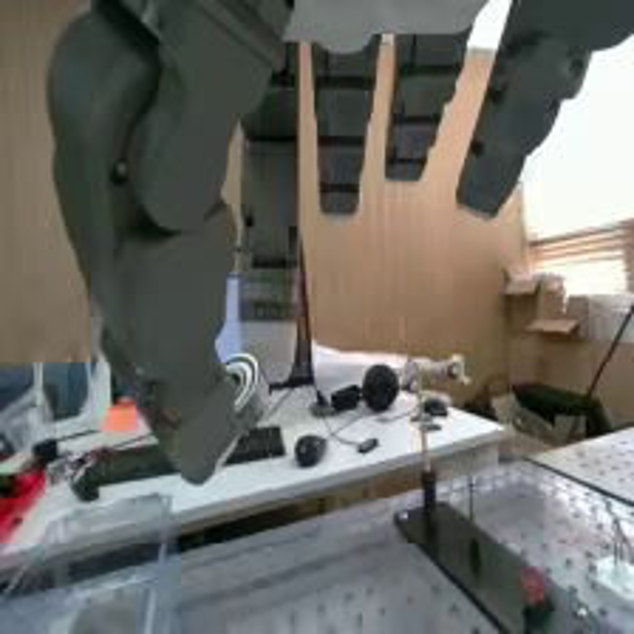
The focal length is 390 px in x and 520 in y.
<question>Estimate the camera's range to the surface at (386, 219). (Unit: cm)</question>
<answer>Somewhere near 297.2 centimetres.</answer>
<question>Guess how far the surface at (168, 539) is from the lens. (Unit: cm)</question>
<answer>It's 33.6 centimetres away.</answer>
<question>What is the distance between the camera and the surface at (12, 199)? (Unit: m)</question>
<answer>That's 2.309 metres.</answer>
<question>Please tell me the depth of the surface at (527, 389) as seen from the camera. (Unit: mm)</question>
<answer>2556 millimetres, roughly.</answer>
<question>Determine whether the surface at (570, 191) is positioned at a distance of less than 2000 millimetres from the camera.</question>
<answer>No</answer>
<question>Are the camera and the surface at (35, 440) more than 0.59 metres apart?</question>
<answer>Yes</answer>
